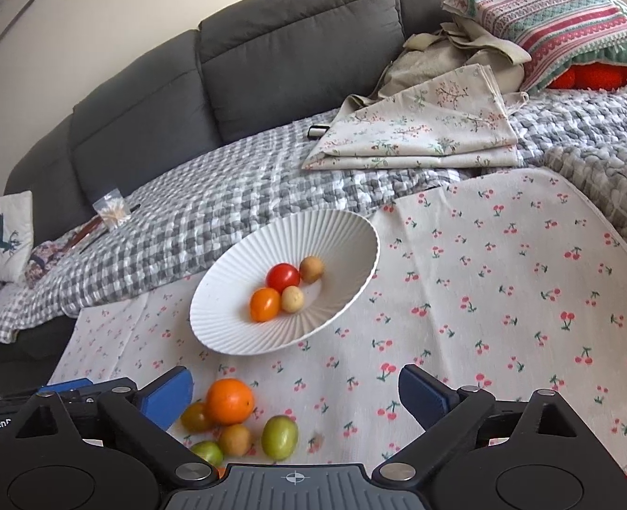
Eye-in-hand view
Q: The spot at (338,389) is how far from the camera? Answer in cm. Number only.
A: 26.5
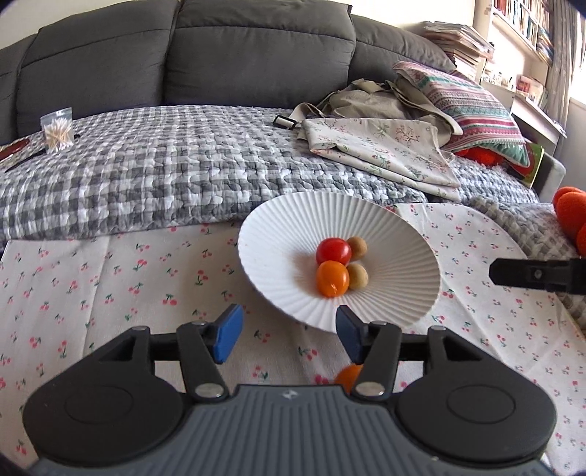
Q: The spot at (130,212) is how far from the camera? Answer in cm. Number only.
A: 29.9
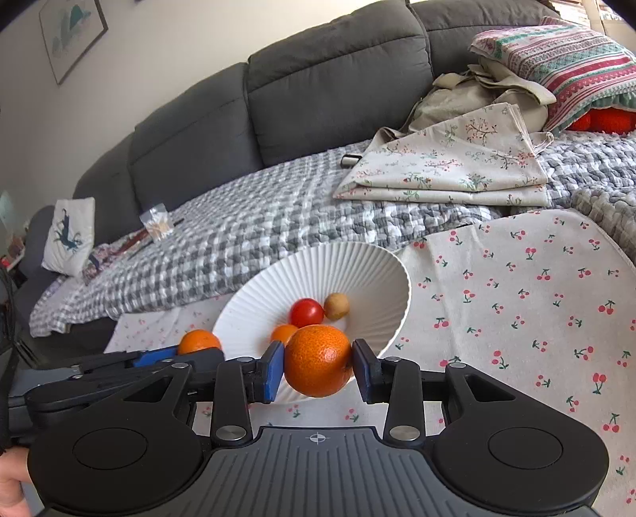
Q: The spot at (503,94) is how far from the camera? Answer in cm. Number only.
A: 36.5
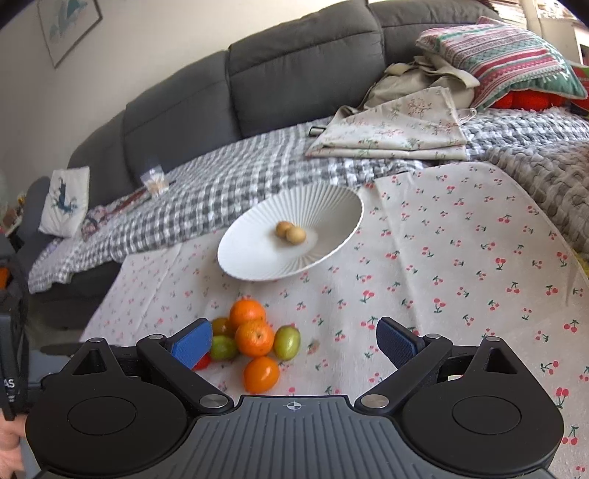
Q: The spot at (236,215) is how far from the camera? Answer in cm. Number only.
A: 51.1
